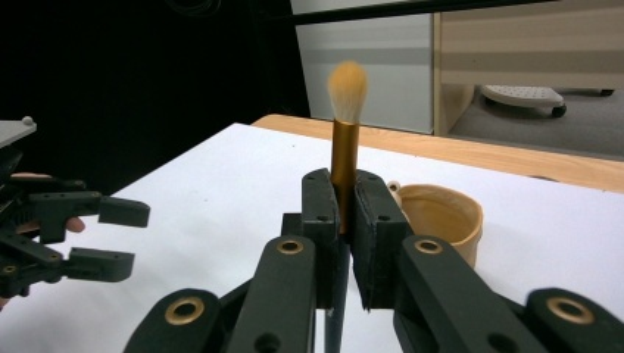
Prompt: What is the distance between the camera and the spot at pixel 228,278?
Response: Roughly 32.8 centimeters from the viewpoint.

Prompt: the camera and the gold-handled brush near 343,147 less than 6.7 centimeters apart?
Response: No

Prompt: Estimate depth: the spot at pixel 303,87.
Response: Roughly 169.8 centimeters.

Prompt: What's the distance to the spot at pixel 111,286 from the camera position?
Response: 35.1 centimeters, roughly.

Prompt: Let me check the distance from the spot at pixel 424,116 to the gold-handled brush near 343,147.
Response: Roughly 152.0 centimeters in a straight line.

Prompt: Depth estimate for the spot at pixel 489,88, please.
Response: About 169.9 centimeters.

Prompt: Compute the depth of the spot at pixel 524,177 in camera coordinates.
Response: 36.6 centimeters, roughly.

Prompt: I'm checking: the spot at pixel 495,287 further than 20 centimeters from the camera?
Response: Yes

